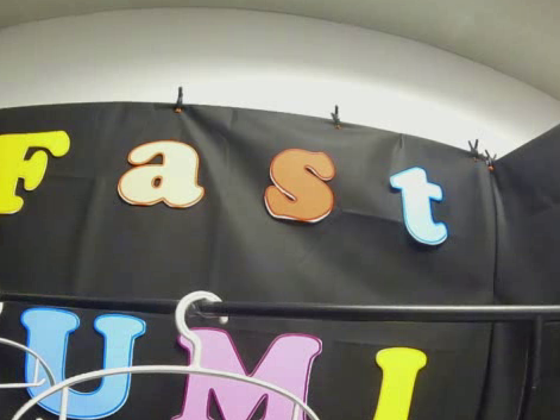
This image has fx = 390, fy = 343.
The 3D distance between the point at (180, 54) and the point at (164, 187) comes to 85.2 cm.
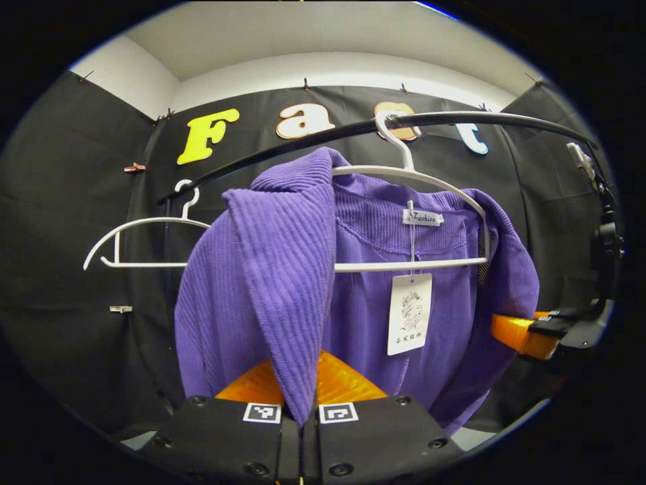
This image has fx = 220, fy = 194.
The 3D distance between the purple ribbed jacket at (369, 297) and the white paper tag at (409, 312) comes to 4.8 cm.
